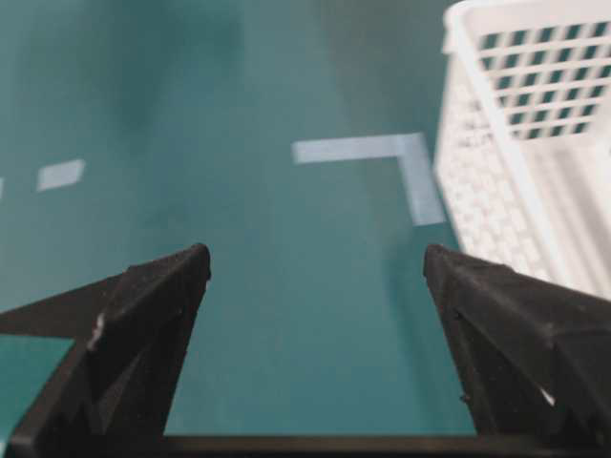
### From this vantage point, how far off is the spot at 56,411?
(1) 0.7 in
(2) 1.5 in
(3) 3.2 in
3

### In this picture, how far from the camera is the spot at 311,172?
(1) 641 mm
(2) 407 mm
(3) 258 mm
2

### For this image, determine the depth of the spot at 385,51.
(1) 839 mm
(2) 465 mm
2

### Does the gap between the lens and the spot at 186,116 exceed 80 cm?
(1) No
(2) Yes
1

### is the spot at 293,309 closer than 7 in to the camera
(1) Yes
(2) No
2

